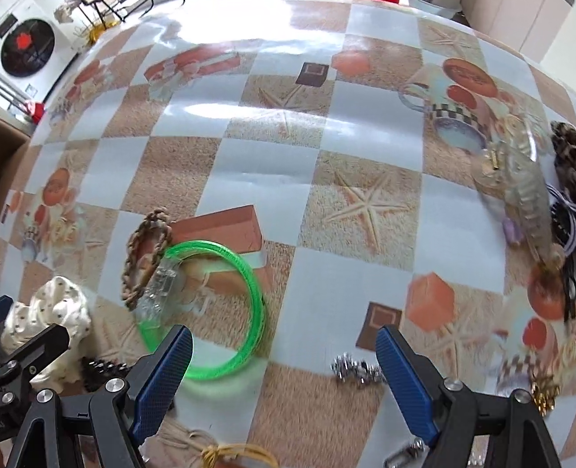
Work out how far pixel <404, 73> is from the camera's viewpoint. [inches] approximately 6.6 in
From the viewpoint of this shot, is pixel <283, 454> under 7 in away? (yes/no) yes
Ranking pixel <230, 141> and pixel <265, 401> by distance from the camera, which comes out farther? pixel <230, 141>
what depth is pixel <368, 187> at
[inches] approximately 6.0 in
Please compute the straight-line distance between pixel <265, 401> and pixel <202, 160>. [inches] approximately 6.0 in
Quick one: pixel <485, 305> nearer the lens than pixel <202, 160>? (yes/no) yes
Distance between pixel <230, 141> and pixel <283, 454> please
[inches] approximately 7.7 in
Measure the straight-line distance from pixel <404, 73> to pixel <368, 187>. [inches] approximately 4.2 in
